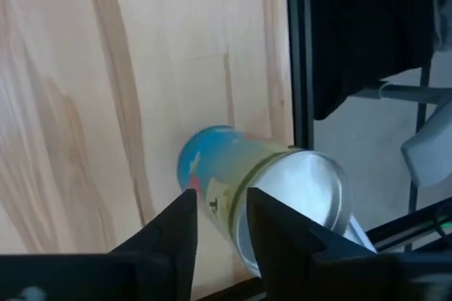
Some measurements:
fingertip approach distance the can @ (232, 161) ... 33 millimetres
